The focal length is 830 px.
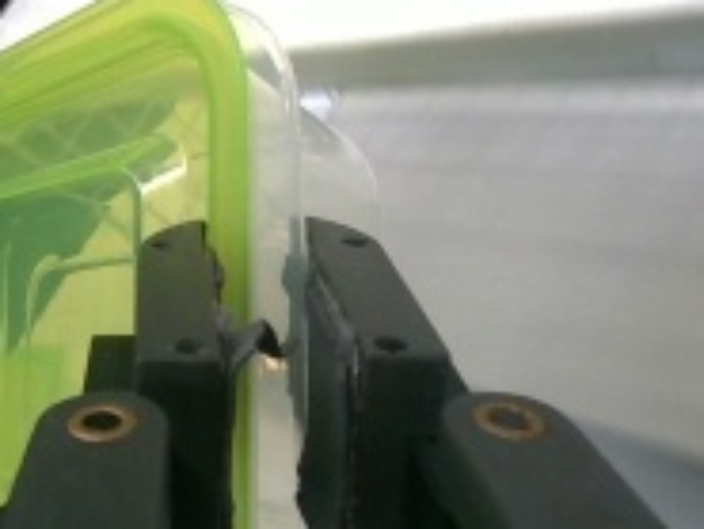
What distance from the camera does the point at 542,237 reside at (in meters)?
0.356

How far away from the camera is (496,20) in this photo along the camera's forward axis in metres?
0.141

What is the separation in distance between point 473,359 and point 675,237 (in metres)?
0.084

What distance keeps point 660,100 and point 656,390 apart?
0.420ft

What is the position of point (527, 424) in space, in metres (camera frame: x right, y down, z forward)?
(0.015, 0.014, 0.077)

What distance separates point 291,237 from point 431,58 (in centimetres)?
6.2

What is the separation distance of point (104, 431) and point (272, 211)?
1.72 inches

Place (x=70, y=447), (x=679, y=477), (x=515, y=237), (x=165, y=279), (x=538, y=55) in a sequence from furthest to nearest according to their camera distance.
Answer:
(x=515, y=237) → (x=679, y=477) → (x=538, y=55) → (x=165, y=279) → (x=70, y=447)

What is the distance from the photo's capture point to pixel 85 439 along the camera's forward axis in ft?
0.224

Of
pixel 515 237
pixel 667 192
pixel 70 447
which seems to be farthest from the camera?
pixel 515 237

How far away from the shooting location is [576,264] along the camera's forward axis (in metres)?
0.340

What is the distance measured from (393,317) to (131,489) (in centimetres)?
3.4

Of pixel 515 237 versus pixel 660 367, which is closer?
pixel 660 367

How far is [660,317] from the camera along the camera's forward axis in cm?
31.0

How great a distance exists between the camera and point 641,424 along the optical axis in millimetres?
293

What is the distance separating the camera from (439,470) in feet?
0.245

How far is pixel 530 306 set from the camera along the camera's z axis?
0.341m

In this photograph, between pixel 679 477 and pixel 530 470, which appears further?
pixel 679 477

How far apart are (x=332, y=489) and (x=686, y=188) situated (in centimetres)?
28.1

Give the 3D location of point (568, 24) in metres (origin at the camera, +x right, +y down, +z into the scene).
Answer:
(0.032, -0.036, 0.132)

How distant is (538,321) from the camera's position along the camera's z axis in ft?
1.102

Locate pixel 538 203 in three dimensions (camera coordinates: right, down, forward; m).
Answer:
(0.075, -0.026, 0.368)

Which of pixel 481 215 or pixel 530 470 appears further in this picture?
pixel 481 215
